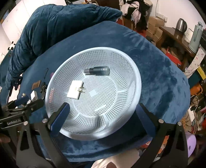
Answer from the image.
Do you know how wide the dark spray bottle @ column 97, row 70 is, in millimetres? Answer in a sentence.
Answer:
I'd estimate 31 mm.
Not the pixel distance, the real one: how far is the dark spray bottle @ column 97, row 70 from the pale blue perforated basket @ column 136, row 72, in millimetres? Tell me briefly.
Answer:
Close to 140 mm.
